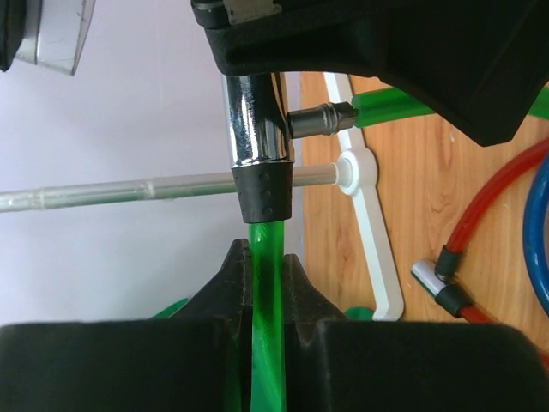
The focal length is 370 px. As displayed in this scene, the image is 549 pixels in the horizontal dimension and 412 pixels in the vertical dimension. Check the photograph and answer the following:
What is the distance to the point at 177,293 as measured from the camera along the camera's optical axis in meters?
0.618

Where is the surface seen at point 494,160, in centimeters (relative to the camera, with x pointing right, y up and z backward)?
(17.5, 3.6, -29.2)

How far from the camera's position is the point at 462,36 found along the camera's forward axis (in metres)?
0.101

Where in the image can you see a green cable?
(266,292)

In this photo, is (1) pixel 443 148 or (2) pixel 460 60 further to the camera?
(1) pixel 443 148

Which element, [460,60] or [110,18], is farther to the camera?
[110,18]

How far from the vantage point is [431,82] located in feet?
0.358

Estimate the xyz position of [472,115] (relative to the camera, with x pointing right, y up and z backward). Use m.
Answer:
(0.067, 0.031, -0.125)

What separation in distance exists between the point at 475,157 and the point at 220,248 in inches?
17.10

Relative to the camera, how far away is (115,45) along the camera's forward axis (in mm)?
561

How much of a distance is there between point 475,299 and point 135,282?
1.606 feet

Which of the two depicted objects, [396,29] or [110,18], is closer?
[396,29]

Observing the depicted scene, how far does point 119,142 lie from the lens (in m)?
0.576

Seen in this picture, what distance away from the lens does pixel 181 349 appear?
34mm

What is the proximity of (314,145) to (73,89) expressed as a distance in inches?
14.86

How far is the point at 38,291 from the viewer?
0.555 meters

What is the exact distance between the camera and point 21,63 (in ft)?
1.732

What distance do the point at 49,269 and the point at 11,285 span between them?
0.055 m
